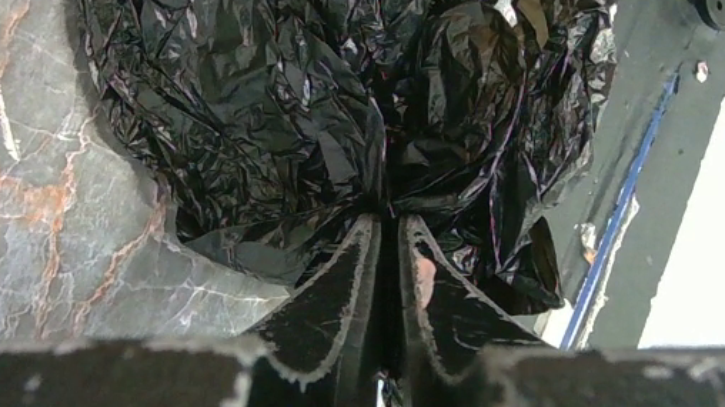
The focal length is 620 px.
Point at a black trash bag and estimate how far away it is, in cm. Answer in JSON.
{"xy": [326, 89], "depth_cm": 14.1}
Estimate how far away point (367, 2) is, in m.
0.139
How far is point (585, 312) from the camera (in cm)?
27.8
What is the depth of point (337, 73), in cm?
14.0
